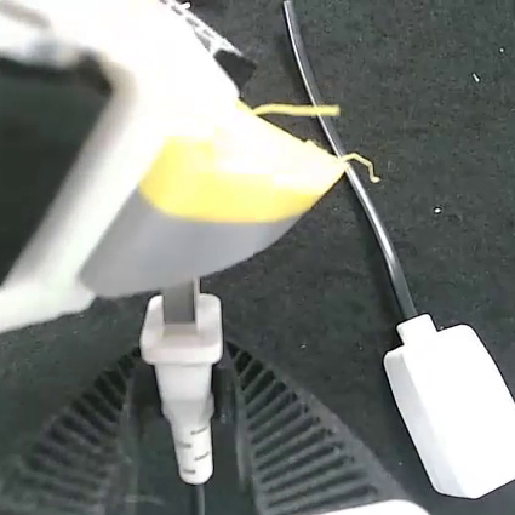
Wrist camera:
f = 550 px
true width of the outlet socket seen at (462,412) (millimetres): 33
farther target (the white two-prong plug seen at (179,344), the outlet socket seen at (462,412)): outlet socket
